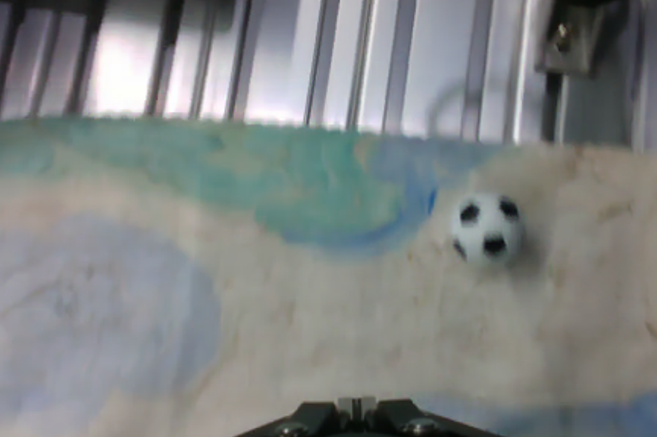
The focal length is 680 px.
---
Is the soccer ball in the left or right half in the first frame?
right

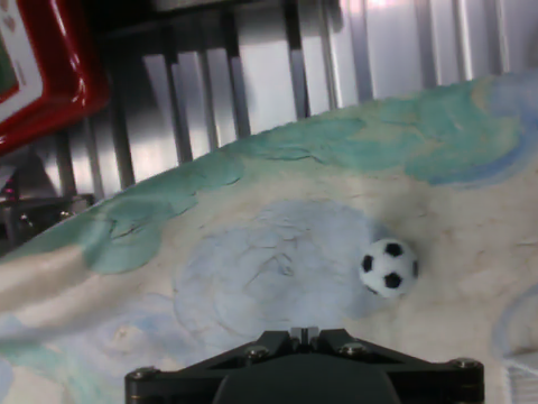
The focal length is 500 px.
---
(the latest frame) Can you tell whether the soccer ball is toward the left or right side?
right

